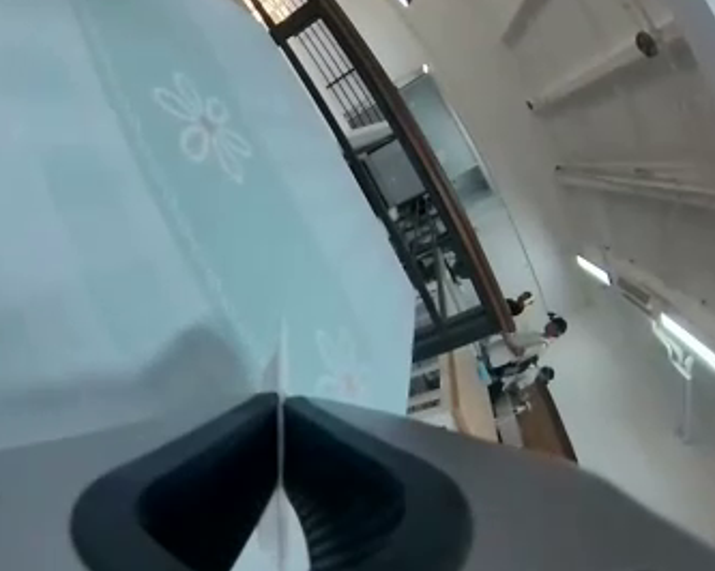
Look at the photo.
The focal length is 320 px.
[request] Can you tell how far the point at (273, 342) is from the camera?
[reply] I'd say 30.2 cm.
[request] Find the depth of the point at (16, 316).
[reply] Maybe 10.6 cm.
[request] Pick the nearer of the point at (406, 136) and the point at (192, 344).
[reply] That's the point at (192, 344).
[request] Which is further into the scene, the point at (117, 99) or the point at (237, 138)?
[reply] I think the point at (237, 138).
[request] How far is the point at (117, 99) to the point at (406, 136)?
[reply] Just about 92.0 cm.
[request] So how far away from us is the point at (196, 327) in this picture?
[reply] Looks like 22.1 cm.
